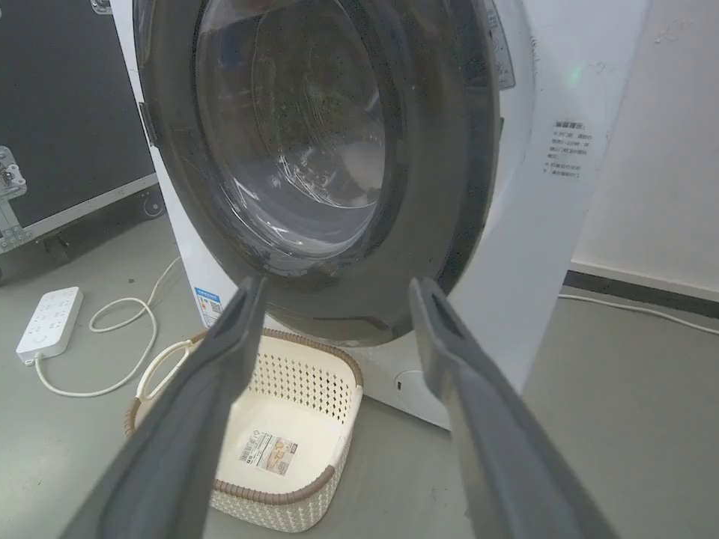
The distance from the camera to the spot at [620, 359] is 0.747 metres.
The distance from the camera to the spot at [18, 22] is 0.775 metres.
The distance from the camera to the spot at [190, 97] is 0.466 metres.
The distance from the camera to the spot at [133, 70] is 0.493 metres.
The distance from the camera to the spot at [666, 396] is 0.675 metres.
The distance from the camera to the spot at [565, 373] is 0.723 metres.
